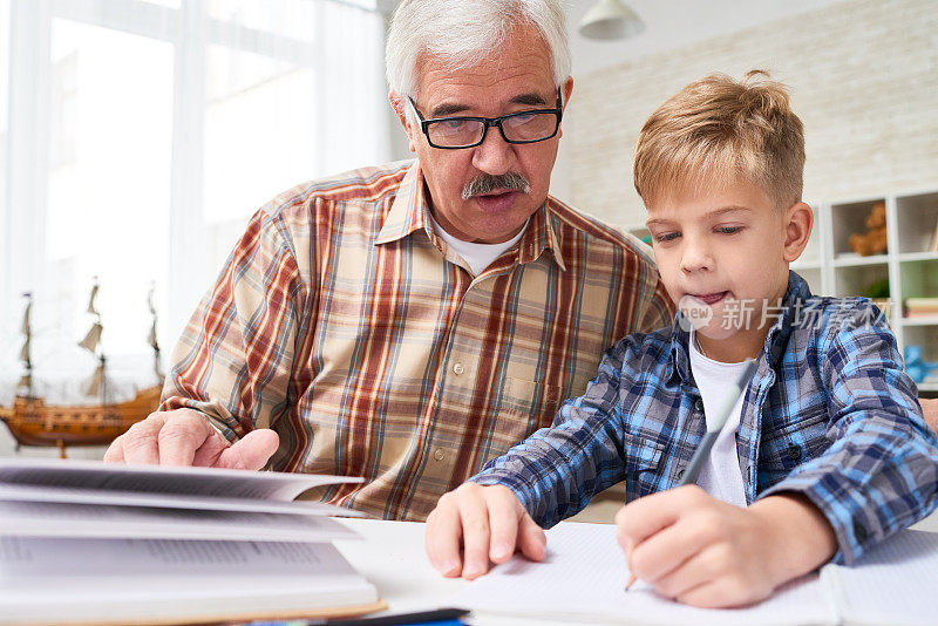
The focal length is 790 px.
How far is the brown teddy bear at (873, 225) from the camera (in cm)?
439.5
